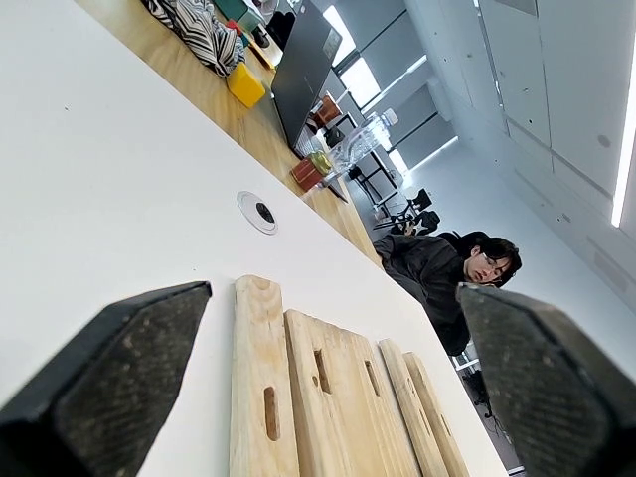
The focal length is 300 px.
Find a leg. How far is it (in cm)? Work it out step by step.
Pixel: (261, 389)
Endpoints: (232, 376), (288, 376)
Span in pixels = 288 - 232 = 56 px
True span ≈ 3.7 cm
Depth = focal length × true span / span in pixels = 300 × 3.7 / 56 = 19.8 cm
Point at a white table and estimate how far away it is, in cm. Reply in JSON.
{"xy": [100, 149], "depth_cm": 21.2}
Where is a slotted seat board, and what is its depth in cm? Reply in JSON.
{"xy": [338, 397], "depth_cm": 24.1}
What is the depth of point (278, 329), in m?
0.225
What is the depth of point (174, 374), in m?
0.077
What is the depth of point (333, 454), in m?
0.199
